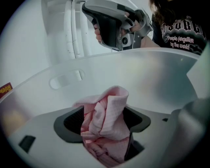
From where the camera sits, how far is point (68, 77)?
61.1cm

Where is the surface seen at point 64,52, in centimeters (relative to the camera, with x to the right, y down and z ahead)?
(-45.8, -33.9, 40.7)

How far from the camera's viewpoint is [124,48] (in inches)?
4.24

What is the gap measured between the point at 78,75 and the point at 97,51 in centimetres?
47.5

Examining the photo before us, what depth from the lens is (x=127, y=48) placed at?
0.10 meters

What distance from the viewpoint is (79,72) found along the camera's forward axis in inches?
21.82

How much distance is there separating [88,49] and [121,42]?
0.52m

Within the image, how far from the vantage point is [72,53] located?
1.348 feet

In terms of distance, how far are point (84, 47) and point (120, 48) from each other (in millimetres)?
523

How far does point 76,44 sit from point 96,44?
37.9 centimetres

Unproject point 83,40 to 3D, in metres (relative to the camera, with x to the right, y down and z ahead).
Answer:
(-0.230, -0.462, 0.411)

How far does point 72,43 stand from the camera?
14.79 inches

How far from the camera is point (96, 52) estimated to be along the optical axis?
712mm

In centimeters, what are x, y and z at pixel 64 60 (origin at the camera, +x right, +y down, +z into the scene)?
(-47.4, -27.1, 45.5)

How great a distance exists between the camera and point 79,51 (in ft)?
1.48

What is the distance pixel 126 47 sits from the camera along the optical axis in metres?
0.10
